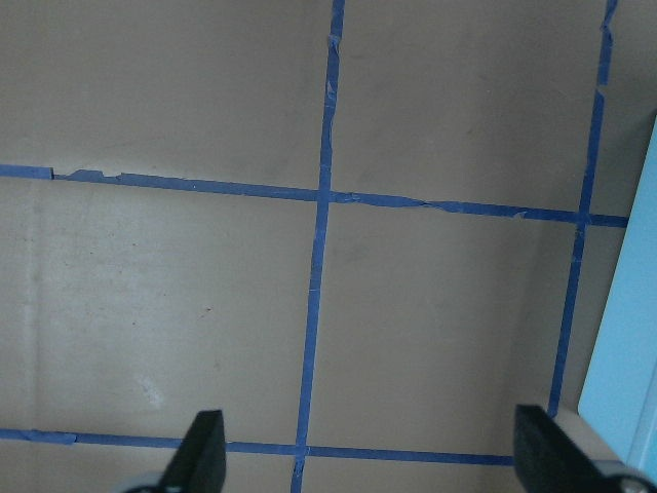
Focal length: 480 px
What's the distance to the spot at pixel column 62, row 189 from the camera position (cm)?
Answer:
Its depth is about 40.9 centimeters.
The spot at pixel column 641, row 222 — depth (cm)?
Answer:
About 41.9 centimeters from the camera.
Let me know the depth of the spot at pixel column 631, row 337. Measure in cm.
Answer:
Close to 40.1 centimeters.
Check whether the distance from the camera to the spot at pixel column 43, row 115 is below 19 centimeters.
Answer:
no
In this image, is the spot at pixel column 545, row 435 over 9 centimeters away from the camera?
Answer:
yes
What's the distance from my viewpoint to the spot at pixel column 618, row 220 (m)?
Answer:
The depth is 0.436 meters.
